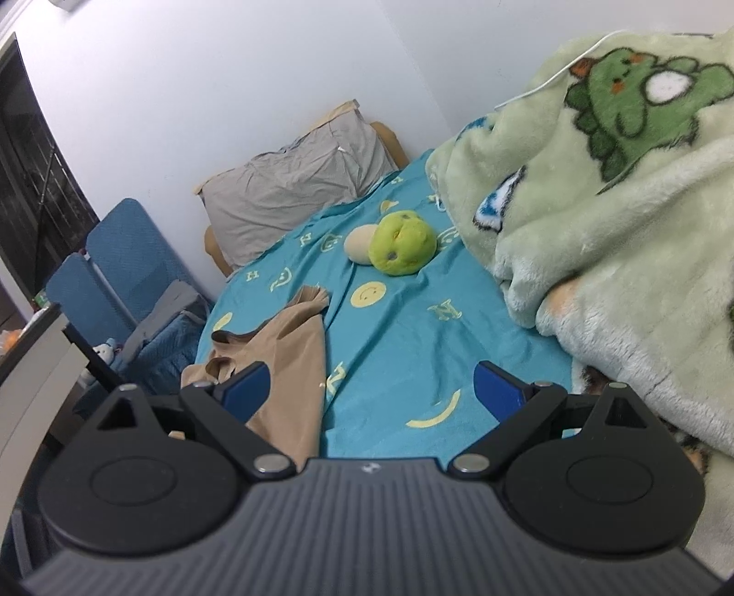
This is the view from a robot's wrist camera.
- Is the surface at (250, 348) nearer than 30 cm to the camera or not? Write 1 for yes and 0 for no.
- 0
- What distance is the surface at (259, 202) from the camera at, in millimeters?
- 1093 mm
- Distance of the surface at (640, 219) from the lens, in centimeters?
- 16.2 cm
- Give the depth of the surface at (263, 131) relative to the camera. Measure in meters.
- 1.191 m
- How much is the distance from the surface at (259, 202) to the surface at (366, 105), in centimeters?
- 57.6 cm
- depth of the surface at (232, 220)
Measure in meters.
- 1.104 m
